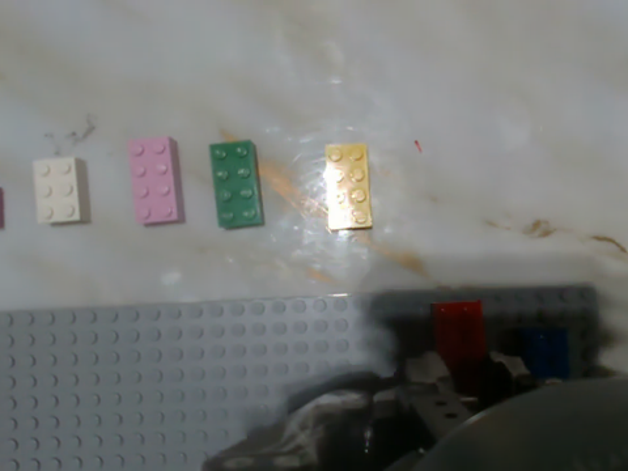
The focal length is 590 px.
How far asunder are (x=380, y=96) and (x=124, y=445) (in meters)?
0.17

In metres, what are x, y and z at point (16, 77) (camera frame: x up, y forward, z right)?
(0.062, 0.244, -0.116)

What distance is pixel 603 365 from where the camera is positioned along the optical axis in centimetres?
22.5

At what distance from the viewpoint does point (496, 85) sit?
0.23m

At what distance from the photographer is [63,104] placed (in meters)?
0.24

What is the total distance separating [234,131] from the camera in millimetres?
238

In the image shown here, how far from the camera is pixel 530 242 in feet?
0.75

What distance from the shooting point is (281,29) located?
0.24m

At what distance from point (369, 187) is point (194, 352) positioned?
93mm

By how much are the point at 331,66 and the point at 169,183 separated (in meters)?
0.08

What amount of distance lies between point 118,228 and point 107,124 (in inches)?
1.61

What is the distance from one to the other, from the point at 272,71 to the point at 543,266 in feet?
0.43

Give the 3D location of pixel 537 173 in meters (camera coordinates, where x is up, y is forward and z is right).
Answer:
(0.025, 0.230, 0.089)

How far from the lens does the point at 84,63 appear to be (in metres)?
0.24

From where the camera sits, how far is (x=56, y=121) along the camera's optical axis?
242 mm

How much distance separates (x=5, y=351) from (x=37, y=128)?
0.284 feet

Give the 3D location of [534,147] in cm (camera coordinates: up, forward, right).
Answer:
(3.5, 23.0, 8.8)

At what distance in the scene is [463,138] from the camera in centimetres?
23.2
